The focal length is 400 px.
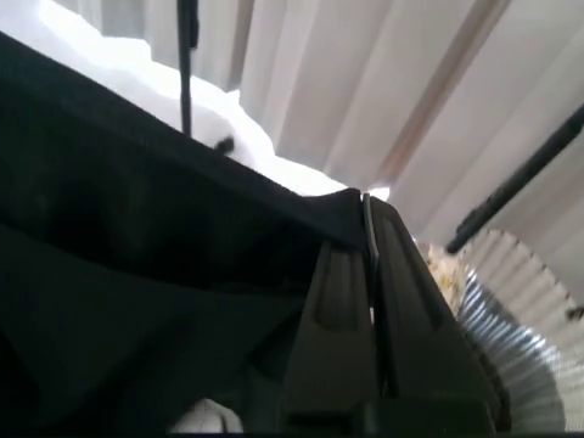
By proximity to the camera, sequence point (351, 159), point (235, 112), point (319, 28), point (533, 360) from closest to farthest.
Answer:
point (533, 360)
point (319, 28)
point (351, 159)
point (235, 112)

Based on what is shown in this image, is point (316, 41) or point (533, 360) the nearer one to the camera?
point (533, 360)

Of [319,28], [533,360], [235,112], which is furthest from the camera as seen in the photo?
[235,112]

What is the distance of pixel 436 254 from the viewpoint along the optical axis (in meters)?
0.627

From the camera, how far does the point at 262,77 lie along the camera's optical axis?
1.258 meters

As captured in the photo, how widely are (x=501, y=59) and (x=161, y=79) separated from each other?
113.0 centimetres

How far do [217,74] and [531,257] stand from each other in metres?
1.147

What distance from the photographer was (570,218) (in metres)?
0.900

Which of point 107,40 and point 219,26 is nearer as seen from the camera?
point 219,26

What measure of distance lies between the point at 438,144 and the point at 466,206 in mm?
195

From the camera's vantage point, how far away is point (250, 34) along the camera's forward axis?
3.948ft

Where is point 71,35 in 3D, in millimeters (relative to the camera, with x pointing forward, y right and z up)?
(1474, -789, 658)

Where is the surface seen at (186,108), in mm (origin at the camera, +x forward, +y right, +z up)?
(1015, -262, 277)

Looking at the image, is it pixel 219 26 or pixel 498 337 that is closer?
pixel 498 337

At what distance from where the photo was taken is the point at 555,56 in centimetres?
73.9

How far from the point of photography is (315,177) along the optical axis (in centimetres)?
134.0

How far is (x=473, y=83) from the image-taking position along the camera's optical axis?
0.869 meters

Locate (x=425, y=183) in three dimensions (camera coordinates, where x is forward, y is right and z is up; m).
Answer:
(1.104, 0.383, 0.104)

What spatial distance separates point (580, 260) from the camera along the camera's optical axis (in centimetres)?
92.8

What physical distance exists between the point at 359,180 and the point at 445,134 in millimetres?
344

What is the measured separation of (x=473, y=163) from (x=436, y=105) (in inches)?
7.03

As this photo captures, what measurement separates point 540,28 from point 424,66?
0.851 feet

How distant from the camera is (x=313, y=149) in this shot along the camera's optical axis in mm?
1270
